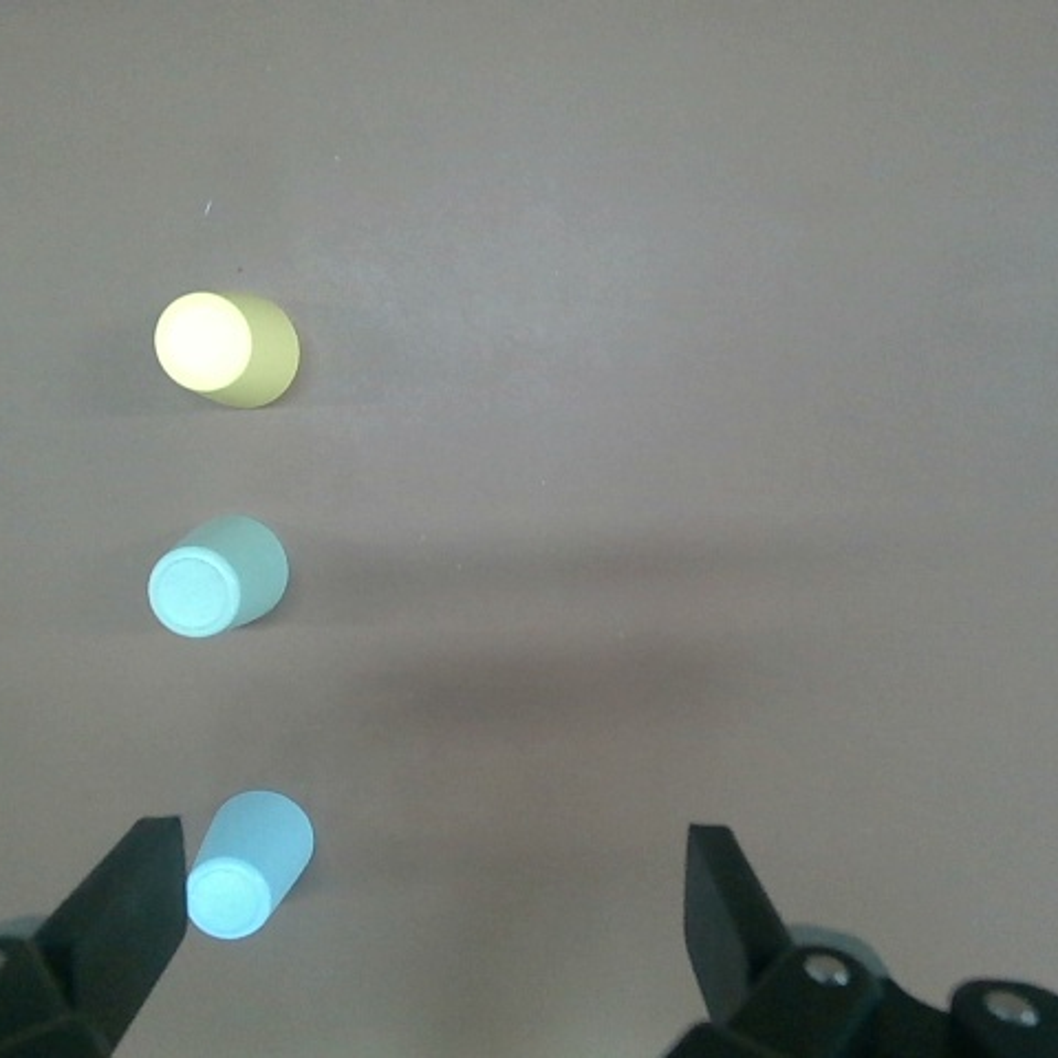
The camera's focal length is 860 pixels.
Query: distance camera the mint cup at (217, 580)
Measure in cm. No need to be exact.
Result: about 51 cm
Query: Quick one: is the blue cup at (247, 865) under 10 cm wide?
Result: yes
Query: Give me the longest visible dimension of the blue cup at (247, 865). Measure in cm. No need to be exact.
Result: about 11 cm
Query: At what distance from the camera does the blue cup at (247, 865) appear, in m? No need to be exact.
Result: about 0.52 m
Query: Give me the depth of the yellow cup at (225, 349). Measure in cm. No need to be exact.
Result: about 49 cm
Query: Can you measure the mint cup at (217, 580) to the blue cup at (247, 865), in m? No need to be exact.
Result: about 0.18 m
